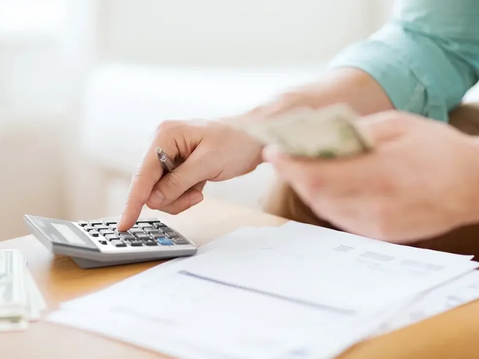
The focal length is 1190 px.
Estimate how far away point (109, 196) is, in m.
1.828
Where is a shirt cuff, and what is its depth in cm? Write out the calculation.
Position in the image: (391, 77)
Opposite edges: (348, 47), (447, 117)
Apparent size = sqrt((447 - 348)^2 + (117 - 47)^2) = 121 px
Physical size: about 12.8 cm
Distance from the camera = focal length * physical size / apparent size = 1190 * 12.8 / 121 = 125.9 cm
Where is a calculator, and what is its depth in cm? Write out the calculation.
Position in the image: (109, 241)
Opposite edges: (31, 230), (196, 247)
Apparent size = sqrt((196 - 31)^2 + (247 - 230)^2) = 166 px
Physical size: about 13.6 cm
Distance from the camera = focal length * physical size / apparent size = 1190 * 13.6 / 166 = 97.5 cm
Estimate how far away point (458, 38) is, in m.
1.289
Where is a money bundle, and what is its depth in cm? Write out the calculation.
Position in the image: (311, 133)
Opposite edges: (234, 126), (367, 136)
Apparent size = sqrt((367 - 234)^2 + (136 - 126)^2) = 133 px
Physical size: about 8.2 cm
Distance from the camera = focal length * physical size / apparent size = 1190 * 8.2 / 133 = 73.4 cm
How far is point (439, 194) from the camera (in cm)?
77.6
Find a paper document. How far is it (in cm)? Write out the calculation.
Position in the image: (329, 268)
Opposite edges: (185, 264), (477, 266)
Apparent size = sqrt((477 - 185)^2 + (266 - 264)^2) = 292 px
Physical size: about 23.2 cm
Distance from the camera = focal length * physical size / apparent size = 1190 * 23.2 / 292 = 94.5 cm
